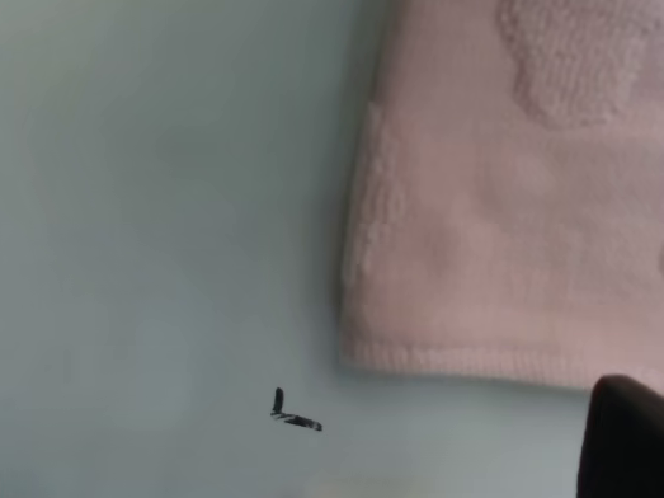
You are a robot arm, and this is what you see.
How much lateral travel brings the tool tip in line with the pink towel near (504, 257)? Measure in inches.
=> Roughly 1.9 in right.
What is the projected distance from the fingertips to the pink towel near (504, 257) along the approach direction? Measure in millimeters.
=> Approx. 44 mm.
